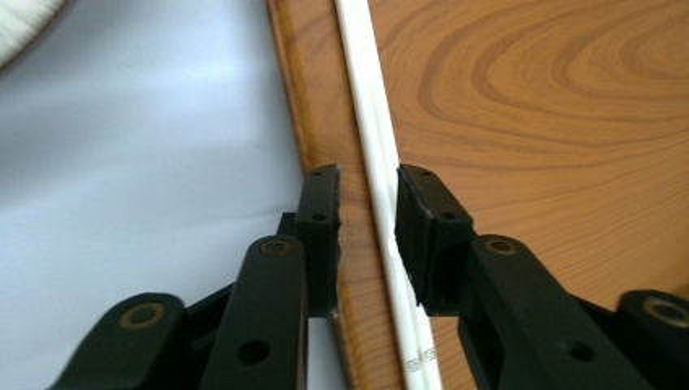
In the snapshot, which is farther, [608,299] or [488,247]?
[608,299]

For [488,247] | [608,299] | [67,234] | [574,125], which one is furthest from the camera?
[608,299]

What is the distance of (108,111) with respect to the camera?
0.099 metres

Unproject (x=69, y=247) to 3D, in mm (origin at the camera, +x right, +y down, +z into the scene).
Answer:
(-78, 15, 99)

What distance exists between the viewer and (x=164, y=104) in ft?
0.346

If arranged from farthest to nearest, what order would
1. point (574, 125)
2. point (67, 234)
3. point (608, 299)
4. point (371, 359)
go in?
point (608, 299), point (574, 125), point (371, 359), point (67, 234)

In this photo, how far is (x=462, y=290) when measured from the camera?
0.079 meters

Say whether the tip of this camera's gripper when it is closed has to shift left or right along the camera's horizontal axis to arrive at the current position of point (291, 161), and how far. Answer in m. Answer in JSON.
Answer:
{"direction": "left", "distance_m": 0.028}

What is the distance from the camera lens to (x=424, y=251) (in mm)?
78

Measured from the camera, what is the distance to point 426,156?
137 mm

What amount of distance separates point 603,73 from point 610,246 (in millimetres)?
89

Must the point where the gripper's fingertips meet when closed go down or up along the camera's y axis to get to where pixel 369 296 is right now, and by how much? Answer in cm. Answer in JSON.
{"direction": "down", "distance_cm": 3.1}

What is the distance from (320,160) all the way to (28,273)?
89 millimetres

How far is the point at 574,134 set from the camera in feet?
0.547

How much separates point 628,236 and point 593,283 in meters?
0.034

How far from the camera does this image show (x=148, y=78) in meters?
0.103

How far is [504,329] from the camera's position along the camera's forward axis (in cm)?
5.7

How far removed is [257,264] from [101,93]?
73 mm

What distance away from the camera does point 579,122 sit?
0.548ft

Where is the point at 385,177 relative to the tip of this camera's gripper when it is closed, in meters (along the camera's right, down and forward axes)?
(0.005, -0.014, 0.014)

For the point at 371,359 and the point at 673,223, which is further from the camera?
the point at 673,223

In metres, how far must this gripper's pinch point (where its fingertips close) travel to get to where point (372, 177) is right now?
0.019

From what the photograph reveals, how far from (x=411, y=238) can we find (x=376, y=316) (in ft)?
0.201

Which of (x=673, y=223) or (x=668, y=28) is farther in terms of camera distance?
(x=673, y=223)

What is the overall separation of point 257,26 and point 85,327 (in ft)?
0.346

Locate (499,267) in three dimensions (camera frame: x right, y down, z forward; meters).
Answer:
(0.029, 0.014, 0.067)

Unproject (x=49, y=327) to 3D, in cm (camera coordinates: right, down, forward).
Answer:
(-8.3, 3.7, 9.9)
